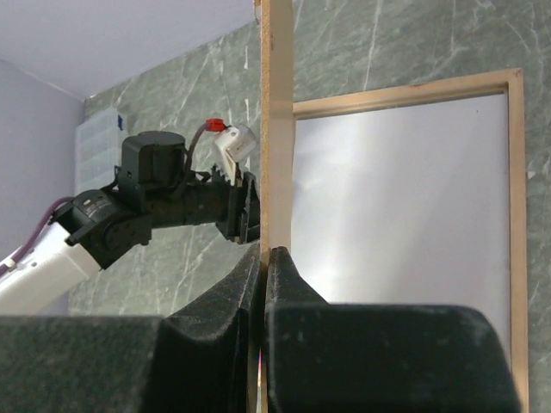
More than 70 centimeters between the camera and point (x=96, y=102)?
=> yes
